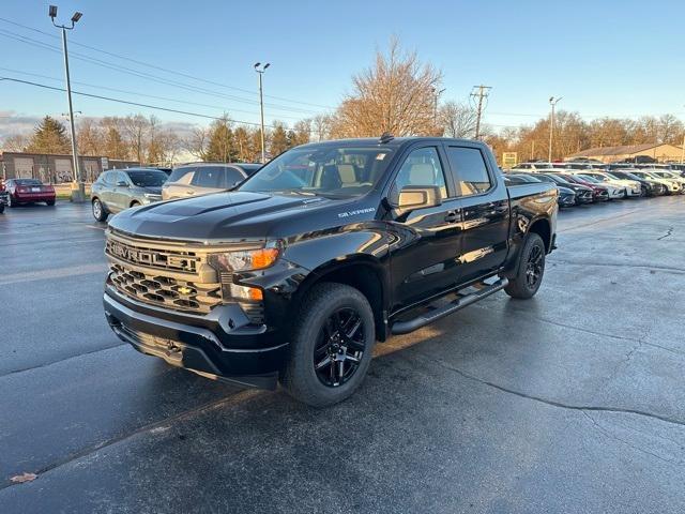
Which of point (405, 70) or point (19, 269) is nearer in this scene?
point (19, 269)

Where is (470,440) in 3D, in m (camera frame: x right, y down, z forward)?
(0.83, 1.19, 3.02)

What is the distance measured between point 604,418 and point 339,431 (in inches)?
74.3

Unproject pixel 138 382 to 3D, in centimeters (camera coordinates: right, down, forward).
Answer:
(-165, 102, 376)

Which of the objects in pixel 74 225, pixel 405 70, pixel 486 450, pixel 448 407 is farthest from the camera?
pixel 405 70

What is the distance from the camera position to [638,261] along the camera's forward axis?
29.3 feet

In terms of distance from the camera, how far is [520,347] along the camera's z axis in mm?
4586

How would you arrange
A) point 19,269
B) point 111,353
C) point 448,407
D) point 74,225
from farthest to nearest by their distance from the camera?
point 74,225
point 19,269
point 111,353
point 448,407

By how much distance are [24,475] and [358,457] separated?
190cm

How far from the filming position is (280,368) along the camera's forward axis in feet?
10.0

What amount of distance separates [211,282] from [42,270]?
22.0 ft

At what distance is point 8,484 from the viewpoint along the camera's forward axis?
2531 millimetres

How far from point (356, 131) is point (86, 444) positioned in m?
33.6

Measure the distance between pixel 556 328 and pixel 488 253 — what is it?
1161 mm

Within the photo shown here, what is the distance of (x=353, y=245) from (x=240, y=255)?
2.77ft

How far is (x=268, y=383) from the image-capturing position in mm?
3021

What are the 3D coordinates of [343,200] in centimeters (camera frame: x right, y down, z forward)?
(0, -43, 353)

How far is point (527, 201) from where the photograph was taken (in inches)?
225

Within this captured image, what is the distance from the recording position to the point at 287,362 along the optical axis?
3090 millimetres

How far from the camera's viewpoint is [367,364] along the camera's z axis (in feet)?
11.9

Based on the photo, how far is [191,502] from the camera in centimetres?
244

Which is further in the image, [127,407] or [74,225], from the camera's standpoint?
[74,225]

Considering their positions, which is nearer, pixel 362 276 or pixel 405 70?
pixel 362 276
